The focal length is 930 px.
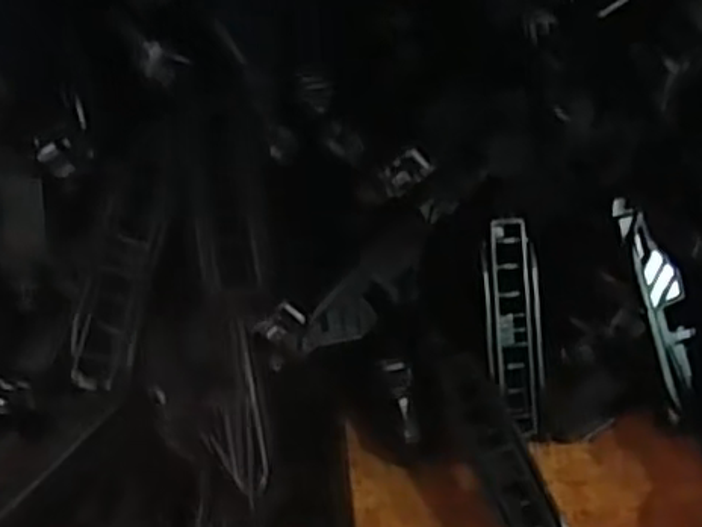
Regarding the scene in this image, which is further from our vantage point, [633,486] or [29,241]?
[633,486]

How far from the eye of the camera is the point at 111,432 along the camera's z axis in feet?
0.957

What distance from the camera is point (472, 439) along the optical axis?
297 mm

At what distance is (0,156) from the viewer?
0.263 metres

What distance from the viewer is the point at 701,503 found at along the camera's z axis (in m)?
0.310

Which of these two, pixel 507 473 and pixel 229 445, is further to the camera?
pixel 507 473

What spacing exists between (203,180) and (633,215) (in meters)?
0.144

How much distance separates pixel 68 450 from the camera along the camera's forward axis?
0.283 metres

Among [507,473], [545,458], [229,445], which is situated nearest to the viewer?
[229,445]

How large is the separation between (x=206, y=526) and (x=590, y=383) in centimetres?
13.9

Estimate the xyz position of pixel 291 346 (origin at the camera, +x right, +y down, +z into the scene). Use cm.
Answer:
(-1.7, 2.4, 27.2)

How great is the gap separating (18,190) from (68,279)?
2.9 cm

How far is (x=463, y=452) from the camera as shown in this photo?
299 mm

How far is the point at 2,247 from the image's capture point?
0.872 ft

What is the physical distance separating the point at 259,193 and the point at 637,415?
0.525 feet

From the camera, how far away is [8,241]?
0.266 metres

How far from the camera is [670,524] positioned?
1.013 ft

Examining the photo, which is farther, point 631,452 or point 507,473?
point 631,452

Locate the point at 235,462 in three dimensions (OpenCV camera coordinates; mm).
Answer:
(-33, 56, 263)

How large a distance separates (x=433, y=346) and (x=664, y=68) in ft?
0.499

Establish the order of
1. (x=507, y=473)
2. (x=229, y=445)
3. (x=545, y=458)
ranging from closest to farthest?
(x=229, y=445)
(x=507, y=473)
(x=545, y=458)

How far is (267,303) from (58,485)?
8.9 cm

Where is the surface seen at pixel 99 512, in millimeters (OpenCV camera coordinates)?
(-79, 78, 293)
